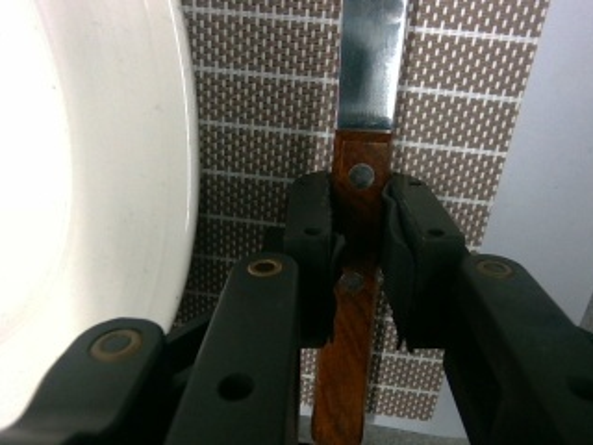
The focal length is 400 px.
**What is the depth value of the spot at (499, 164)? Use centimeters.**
It's about 9.3 cm away.

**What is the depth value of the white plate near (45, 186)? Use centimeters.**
It's about 11.1 cm away.

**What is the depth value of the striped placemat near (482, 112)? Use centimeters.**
It's about 9.0 cm away.

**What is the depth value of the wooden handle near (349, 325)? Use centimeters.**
It's about 10.0 cm away.

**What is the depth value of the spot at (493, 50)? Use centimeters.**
It's about 8.4 cm away.

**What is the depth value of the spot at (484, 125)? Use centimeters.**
It's about 9.1 cm away.

